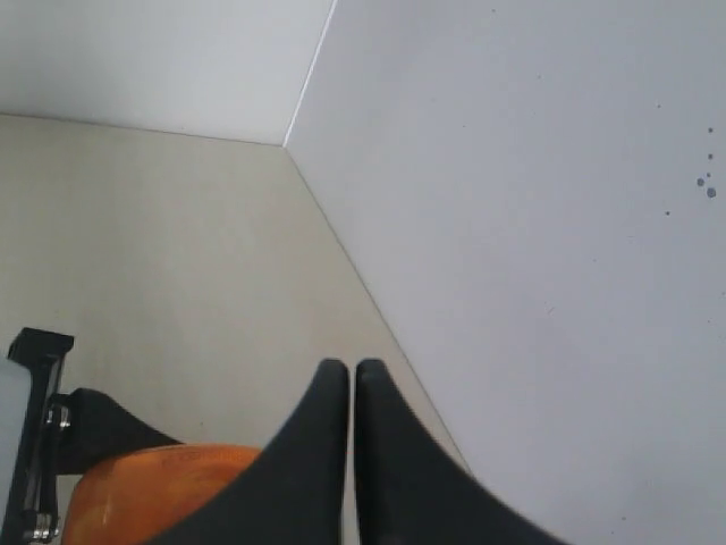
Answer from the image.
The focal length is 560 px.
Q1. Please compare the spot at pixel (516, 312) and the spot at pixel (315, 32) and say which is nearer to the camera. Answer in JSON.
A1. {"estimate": "spot at pixel (516, 312)"}

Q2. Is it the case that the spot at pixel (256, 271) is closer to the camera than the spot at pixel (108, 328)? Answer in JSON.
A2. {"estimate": false}

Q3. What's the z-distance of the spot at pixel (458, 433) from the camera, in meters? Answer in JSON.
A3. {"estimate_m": 0.546}

